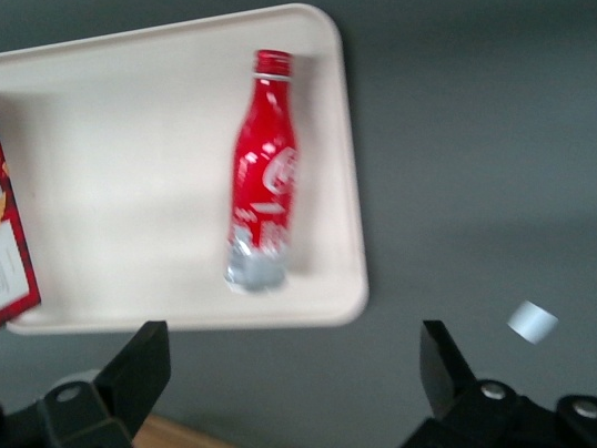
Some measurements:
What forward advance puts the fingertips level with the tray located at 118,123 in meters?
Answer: 0.236 meters
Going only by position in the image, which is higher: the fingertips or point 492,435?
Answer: the fingertips
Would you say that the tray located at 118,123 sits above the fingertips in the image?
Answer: yes
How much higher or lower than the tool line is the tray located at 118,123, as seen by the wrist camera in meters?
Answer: 0.076 meters up
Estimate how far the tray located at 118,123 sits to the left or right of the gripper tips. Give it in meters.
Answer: 0.169 meters to the left
